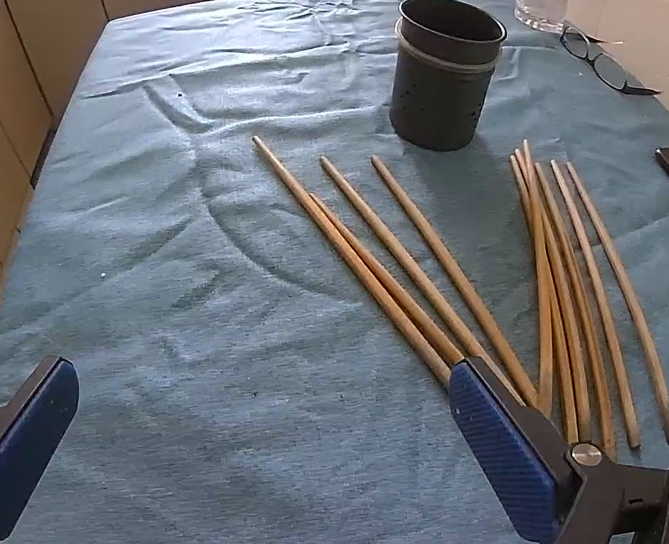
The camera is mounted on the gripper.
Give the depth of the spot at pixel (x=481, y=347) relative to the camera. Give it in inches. 9.1 in or so.
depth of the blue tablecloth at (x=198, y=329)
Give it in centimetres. Approximately 23.4 cm.
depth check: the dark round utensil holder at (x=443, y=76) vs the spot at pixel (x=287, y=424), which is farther That would be the dark round utensil holder at (x=443, y=76).
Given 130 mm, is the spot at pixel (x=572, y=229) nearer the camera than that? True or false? False.
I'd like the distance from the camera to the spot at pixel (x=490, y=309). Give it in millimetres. Maybe 251 mm.
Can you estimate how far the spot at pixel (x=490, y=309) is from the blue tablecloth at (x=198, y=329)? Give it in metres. roughly 0.170 m
